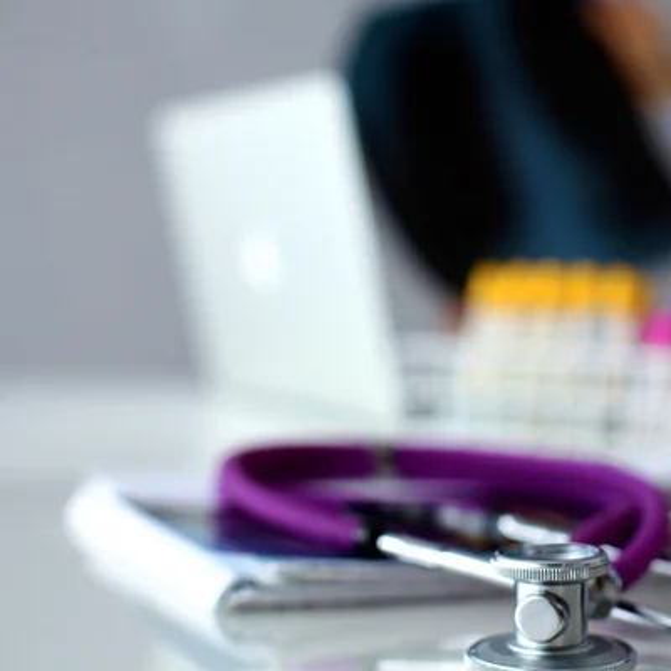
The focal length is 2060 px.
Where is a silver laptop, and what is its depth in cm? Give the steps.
Location: (280, 245)
Endpoints: (234, 91), (327, 403)
Apparent size = √((327 − 234)² + (403 − 91)²) = 326 px
True size ≈ 22.8 cm
Depth = focal length × true size ÷ apparent size = 2060 × 22.8 ÷ 326 = 144.1 cm
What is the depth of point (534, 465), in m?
0.94
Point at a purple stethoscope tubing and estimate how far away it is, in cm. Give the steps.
Location: (467, 468)
Endpoints: (222, 475), (668, 512)
Apparent size = √((668 − 222)² + (512 − 475)²) = 448 px
True size ≈ 20.0 cm
Depth = focal length × true size ÷ apparent size = 2060 × 20.0 ÷ 448 = 92.0 cm
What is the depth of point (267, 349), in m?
1.56
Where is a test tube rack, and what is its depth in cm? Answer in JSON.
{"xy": [587, 364], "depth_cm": 133.2}
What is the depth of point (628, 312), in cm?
136.0
